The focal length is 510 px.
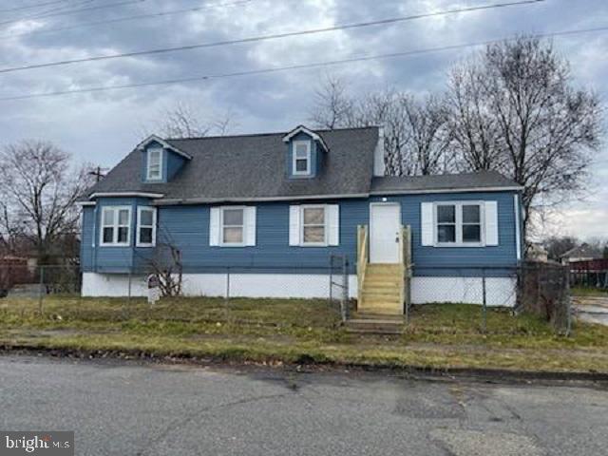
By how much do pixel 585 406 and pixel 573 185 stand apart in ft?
86.5

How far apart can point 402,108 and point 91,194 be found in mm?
25373

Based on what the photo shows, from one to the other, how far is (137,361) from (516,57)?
29237mm

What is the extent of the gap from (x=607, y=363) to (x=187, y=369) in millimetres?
7122

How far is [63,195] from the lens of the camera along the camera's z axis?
47.5 m

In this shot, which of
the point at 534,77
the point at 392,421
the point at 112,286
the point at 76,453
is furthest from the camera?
the point at 534,77

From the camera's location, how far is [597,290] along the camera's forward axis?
30.0 m

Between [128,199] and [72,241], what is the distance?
17.6 meters

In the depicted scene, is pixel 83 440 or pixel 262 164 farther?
pixel 262 164

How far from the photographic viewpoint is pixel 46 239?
43.4 metres

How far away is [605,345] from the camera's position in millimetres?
10391

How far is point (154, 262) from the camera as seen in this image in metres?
19.0

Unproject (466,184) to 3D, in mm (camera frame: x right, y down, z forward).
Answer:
(5399, -1432, 16938)

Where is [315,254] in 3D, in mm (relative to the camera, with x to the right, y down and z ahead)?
(423, 931, 18219)

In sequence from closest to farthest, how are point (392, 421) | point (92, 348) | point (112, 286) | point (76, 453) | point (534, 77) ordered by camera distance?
point (76, 453)
point (392, 421)
point (92, 348)
point (112, 286)
point (534, 77)

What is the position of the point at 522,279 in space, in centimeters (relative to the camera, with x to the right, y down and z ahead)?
(693, 165, 1625)

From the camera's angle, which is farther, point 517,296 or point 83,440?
point 517,296

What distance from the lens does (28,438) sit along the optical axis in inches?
190

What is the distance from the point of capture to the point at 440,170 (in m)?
36.1

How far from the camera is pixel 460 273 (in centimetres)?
1695

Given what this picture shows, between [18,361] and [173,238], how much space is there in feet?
34.7

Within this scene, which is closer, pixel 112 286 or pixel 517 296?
pixel 517 296

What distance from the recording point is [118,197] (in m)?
19.7
